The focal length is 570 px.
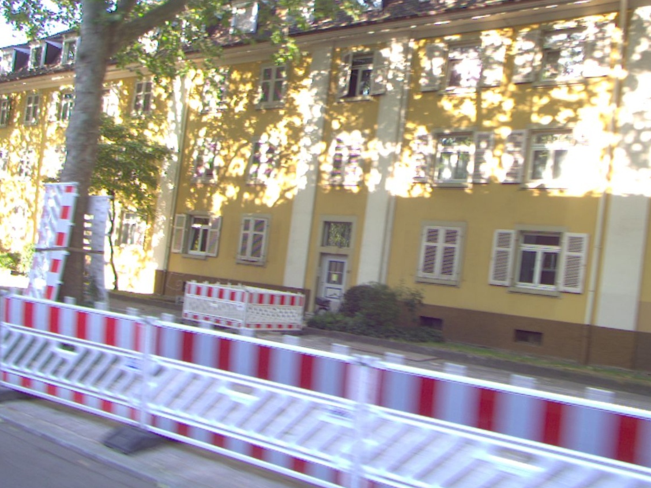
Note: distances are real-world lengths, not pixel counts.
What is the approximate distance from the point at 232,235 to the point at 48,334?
1726 centimetres

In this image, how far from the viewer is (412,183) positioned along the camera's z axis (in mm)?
18602

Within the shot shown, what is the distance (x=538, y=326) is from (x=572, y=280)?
154cm

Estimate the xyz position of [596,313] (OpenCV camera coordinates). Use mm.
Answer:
(7350, 1799, 14942)

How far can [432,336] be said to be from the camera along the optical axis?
16210mm

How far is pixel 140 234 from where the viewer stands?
25.8m

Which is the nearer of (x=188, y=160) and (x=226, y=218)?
(x=226, y=218)

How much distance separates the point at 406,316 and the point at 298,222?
6.39 meters

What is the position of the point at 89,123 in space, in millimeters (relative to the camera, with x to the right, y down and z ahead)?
(-3741, -1831, 9475)

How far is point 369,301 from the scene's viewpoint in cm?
1562

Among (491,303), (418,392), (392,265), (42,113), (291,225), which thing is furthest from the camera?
(42,113)

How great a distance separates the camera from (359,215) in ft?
64.0

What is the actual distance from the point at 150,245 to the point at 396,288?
481 inches

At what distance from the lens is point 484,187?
1727cm

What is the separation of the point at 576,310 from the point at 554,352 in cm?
127

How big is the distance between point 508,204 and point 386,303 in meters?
4.86

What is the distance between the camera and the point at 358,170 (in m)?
19.8

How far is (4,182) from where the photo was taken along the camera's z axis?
108 ft

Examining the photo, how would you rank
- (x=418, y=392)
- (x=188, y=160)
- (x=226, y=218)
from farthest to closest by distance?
(x=188, y=160) > (x=226, y=218) > (x=418, y=392)

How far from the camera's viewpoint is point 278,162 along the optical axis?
21957 mm

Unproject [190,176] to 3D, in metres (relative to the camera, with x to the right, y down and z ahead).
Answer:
(-5.62, -2.70, 24.58)

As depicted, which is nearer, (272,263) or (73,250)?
(73,250)

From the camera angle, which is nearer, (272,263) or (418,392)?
(418,392)
